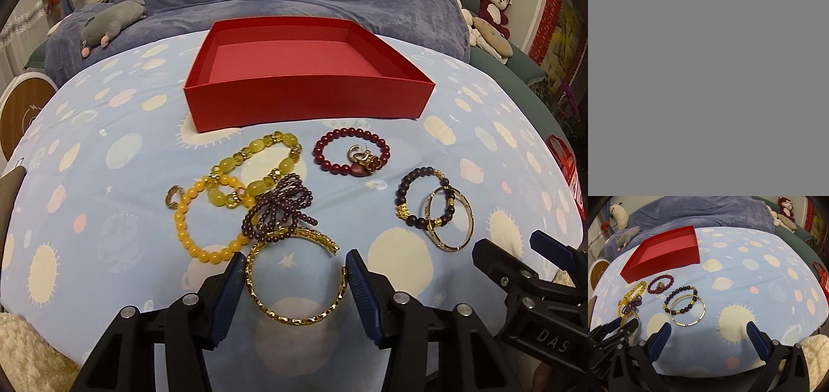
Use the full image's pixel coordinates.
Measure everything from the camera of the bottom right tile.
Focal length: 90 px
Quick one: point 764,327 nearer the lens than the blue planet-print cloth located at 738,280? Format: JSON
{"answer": true}
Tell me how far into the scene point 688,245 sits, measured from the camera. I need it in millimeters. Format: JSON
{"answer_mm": 284}
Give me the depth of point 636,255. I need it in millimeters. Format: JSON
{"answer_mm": 249}
